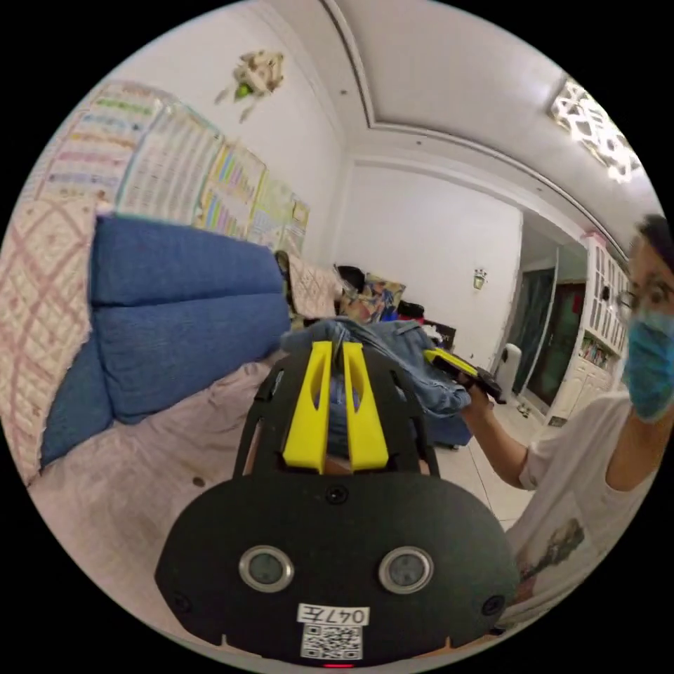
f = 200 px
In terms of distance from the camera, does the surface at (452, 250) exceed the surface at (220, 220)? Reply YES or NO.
YES
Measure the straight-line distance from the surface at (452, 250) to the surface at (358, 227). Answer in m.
1.23 meters
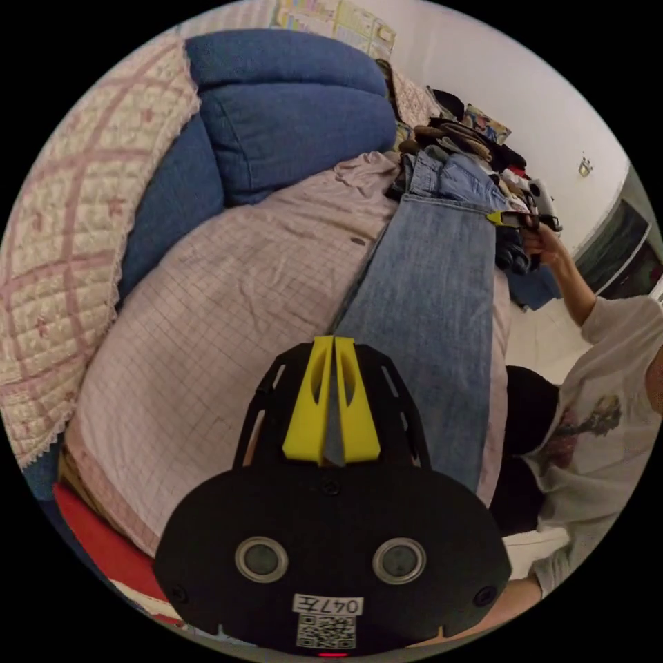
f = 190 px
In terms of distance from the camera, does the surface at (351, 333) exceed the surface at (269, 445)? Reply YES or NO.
YES
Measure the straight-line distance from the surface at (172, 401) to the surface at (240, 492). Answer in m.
0.23 meters
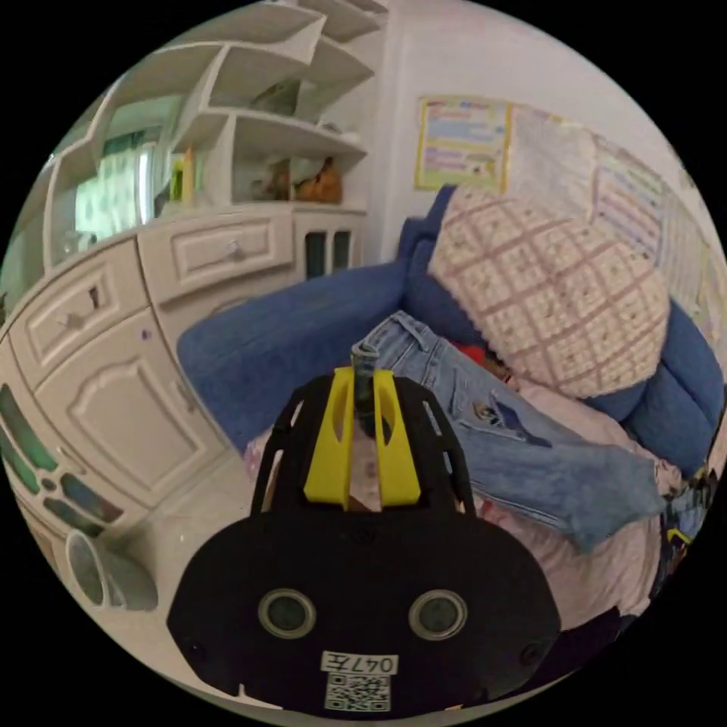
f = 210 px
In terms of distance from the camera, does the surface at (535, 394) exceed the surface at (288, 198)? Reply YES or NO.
NO
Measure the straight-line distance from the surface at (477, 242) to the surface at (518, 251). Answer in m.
0.13 meters
